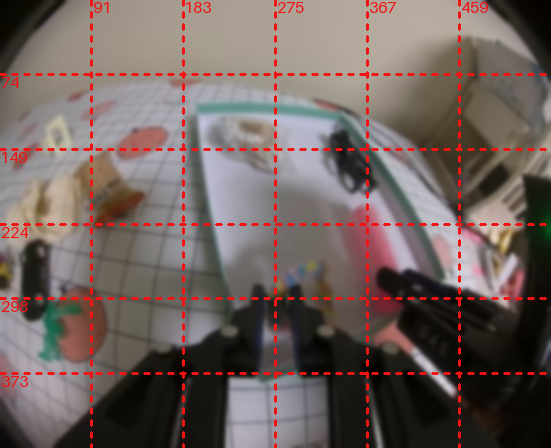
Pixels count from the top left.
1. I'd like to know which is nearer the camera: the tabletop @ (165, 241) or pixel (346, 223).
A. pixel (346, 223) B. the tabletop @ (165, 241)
B.
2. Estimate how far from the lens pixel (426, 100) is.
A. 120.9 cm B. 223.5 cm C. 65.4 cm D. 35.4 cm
D.
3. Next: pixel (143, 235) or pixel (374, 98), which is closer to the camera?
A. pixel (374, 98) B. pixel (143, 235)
B.
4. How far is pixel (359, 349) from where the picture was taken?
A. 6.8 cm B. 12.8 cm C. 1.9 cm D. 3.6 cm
A.
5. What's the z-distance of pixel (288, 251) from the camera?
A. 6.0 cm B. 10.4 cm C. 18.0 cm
C.
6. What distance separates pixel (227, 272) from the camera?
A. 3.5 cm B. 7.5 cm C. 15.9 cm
C.
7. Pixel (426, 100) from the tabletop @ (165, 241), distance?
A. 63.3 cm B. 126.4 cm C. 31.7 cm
A.
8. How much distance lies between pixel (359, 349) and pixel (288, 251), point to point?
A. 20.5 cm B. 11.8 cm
B.
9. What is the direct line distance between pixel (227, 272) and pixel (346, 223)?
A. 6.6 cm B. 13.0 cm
B.
